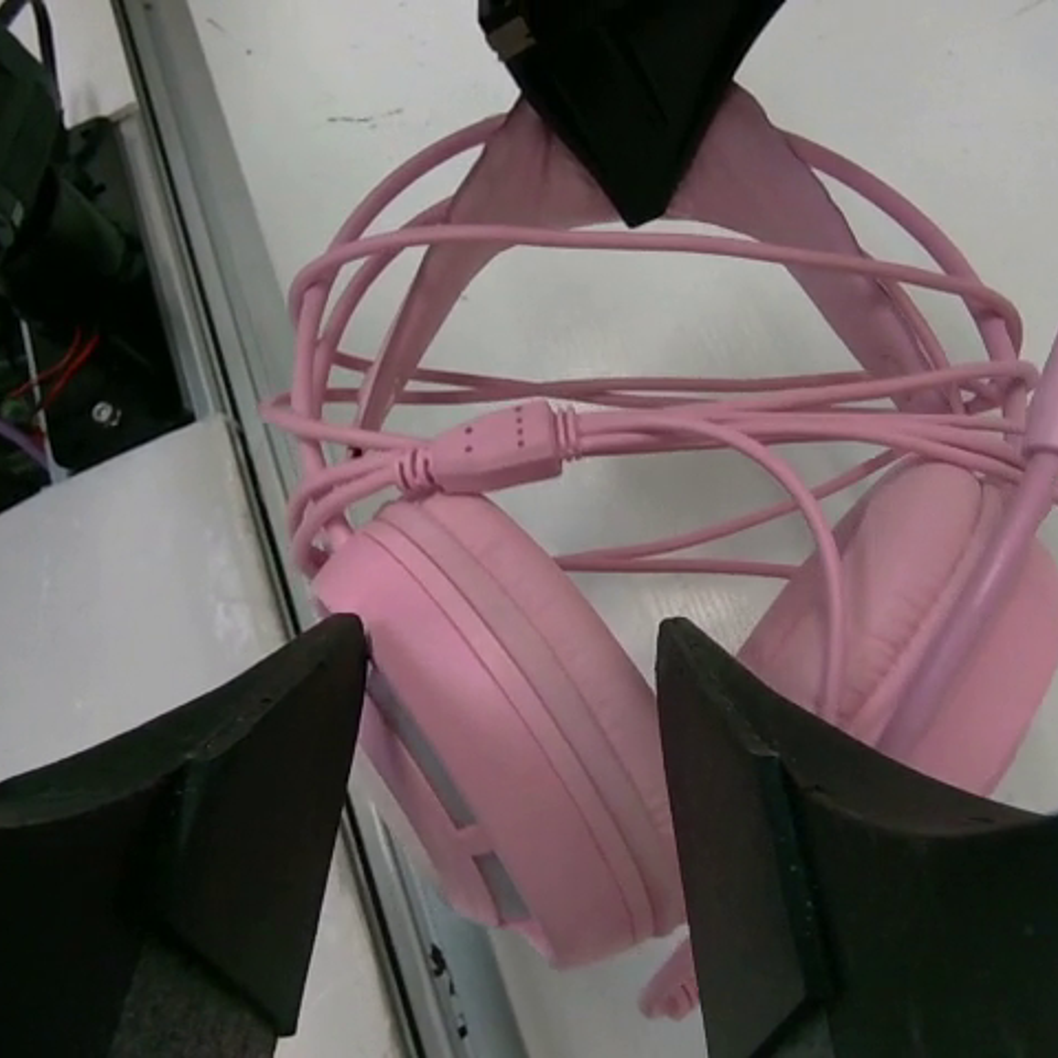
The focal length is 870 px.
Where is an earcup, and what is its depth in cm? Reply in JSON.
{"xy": [510, 737], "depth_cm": 14.2}
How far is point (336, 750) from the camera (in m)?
0.129
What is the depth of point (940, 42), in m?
0.400
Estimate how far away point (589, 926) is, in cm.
15.0
